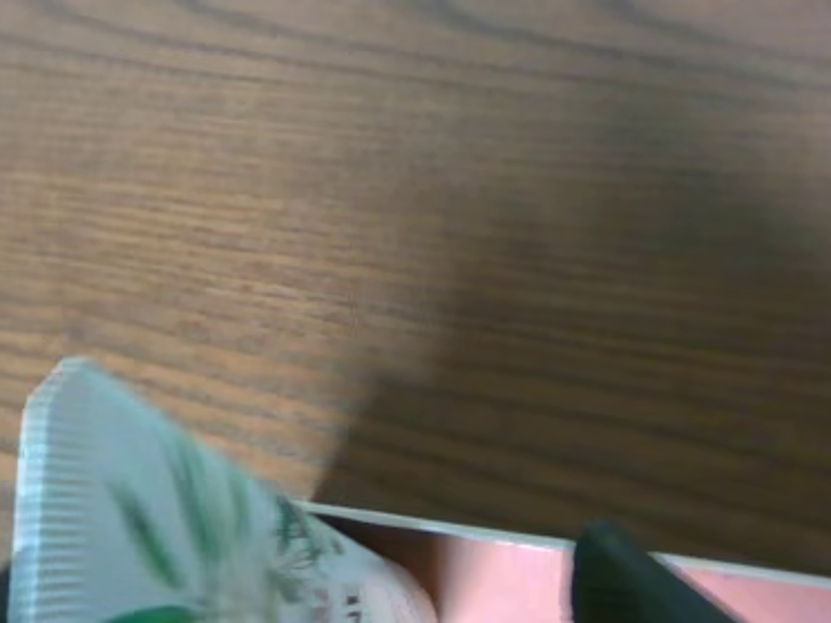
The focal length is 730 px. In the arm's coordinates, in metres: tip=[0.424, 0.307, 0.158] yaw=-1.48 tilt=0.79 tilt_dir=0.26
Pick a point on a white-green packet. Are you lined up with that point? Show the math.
White-green packet: at (202, 604)
Spot straight below the gripper: (423, 571)
Offset right in the picture ≈ -0.012 m
Offset up in the picture ≈ -0.003 m
Picture right, in the arm's axes = (cos(yaw), sin(yaw)) = (cos(-1.48), sin(-1.48)) = (0.091, -0.996)
Picture up, in the arm's axes = (-sin(yaw), cos(yaw)) = (0.996, 0.091)
Move = offset right × picture right + offset up × picture up = -0.012 × (0.091, -0.996) + (-0.003) × (0.996, 0.091) = (-0.004, 0.012) m
Goal = tip + move = (0.424, 0.307) + (-0.004, 0.012) = (0.420, 0.319) m
Distance to move = √((-0.004)² + 0.012²) = 0.013 m
Lined up (within 0.02 m)? 0.013 < 0.02, so yes
